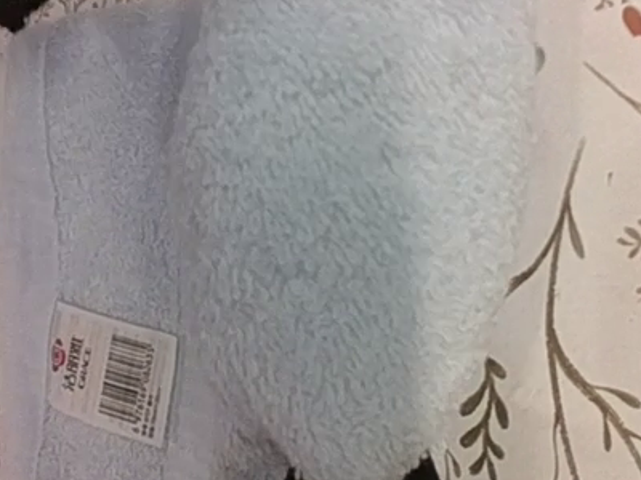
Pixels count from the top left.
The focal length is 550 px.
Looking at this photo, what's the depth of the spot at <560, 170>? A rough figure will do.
0.11 metres

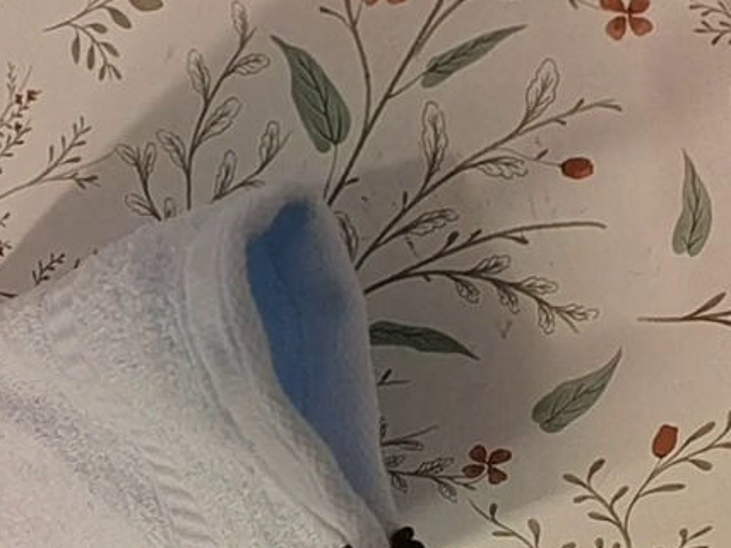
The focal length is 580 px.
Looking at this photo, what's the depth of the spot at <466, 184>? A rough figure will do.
0.15 metres

